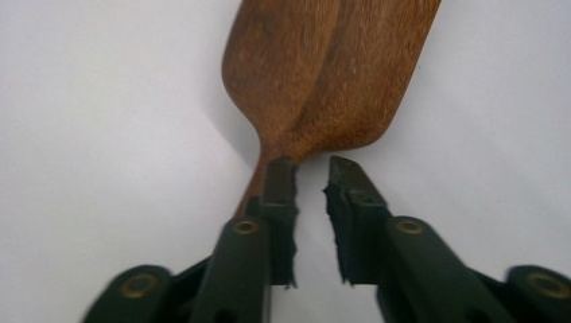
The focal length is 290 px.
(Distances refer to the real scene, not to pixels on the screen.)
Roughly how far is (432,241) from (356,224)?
1.8 centimetres

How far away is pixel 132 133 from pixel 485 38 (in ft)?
0.666

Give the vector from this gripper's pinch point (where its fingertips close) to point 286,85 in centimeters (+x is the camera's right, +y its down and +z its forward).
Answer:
(-0.8, -3.9, 1.1)

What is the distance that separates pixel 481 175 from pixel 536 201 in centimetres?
3.2

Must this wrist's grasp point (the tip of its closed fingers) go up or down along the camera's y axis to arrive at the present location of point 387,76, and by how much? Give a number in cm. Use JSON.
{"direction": "up", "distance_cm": 4.3}

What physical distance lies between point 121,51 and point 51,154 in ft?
0.212

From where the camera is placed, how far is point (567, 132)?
0.161 meters

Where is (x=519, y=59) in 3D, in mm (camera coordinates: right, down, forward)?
(133, -58, 165)

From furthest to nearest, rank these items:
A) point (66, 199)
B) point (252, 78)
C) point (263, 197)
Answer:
point (66, 199) > point (252, 78) > point (263, 197)

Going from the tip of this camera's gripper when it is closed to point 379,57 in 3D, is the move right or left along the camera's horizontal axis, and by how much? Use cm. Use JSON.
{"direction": "right", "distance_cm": 3.0}

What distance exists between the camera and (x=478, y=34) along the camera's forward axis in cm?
16.6

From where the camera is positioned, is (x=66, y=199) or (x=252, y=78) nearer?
(x=252, y=78)

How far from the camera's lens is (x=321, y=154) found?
15.4cm

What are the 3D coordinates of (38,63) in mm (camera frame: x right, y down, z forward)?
(-131, -52, 155)

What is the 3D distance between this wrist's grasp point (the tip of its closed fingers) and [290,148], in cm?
1.3

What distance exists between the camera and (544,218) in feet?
0.506

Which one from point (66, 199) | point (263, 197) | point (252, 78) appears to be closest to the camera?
point (263, 197)

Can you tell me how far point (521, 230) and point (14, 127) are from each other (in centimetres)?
27.0

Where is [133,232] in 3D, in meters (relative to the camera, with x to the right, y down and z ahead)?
(-0.076, 0.036, 0.146)

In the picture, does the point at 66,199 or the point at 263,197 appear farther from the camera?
the point at 66,199

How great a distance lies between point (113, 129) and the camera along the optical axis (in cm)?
15.2

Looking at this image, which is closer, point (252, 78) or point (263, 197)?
point (263, 197)

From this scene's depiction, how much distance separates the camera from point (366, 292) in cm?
14.6

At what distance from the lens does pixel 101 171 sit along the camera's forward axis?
0.490 ft

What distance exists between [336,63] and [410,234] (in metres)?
0.078

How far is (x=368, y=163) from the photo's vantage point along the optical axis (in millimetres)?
154

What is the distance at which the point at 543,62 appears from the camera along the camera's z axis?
0.544ft
